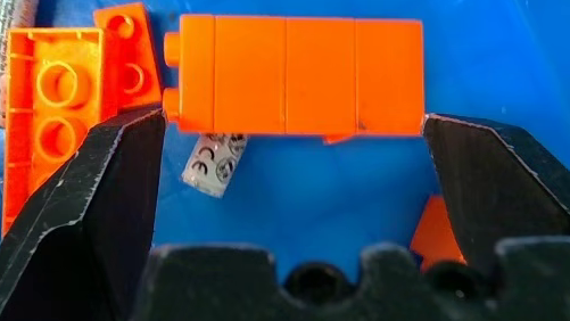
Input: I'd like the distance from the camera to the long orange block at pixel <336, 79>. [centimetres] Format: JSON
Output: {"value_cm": 10.8}
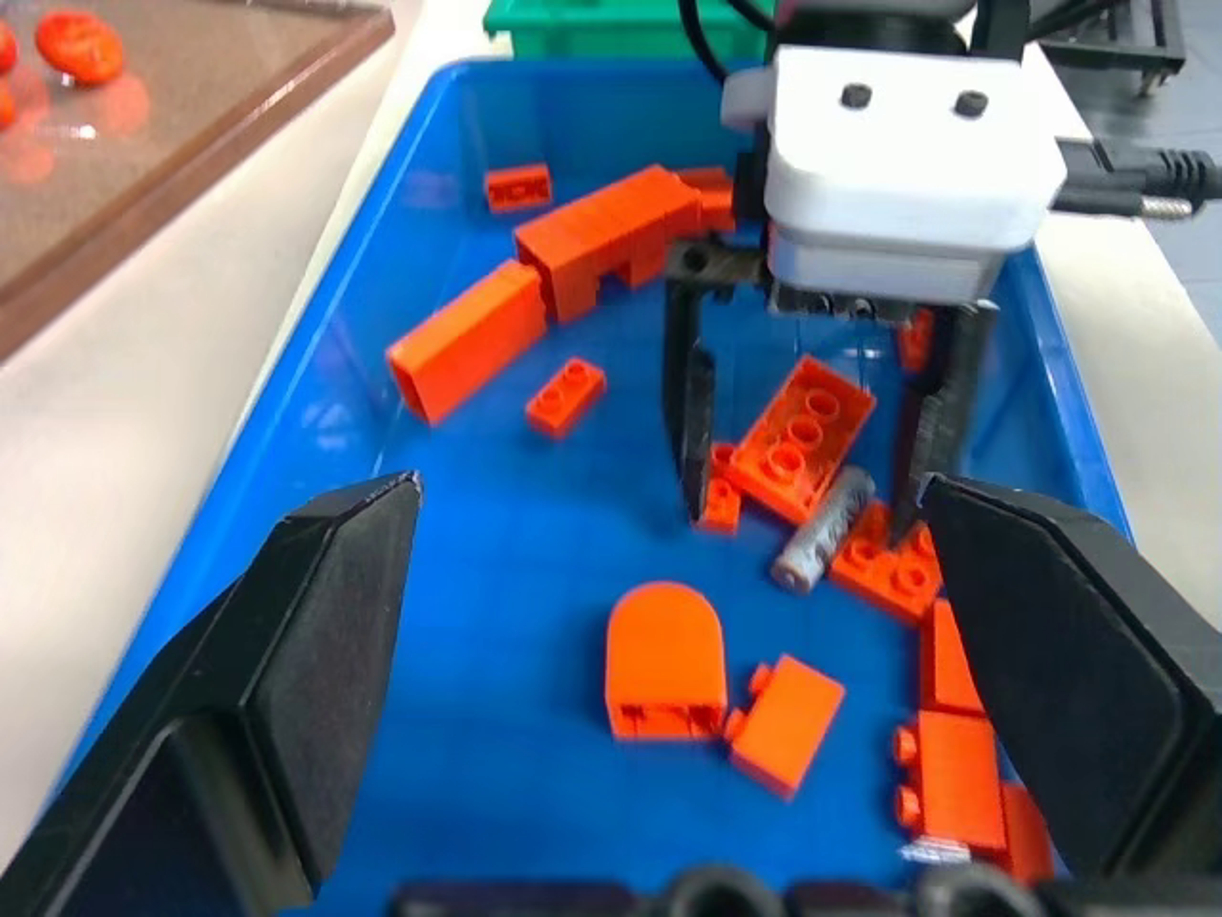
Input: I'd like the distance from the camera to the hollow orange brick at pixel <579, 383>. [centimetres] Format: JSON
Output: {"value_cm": 26.6}
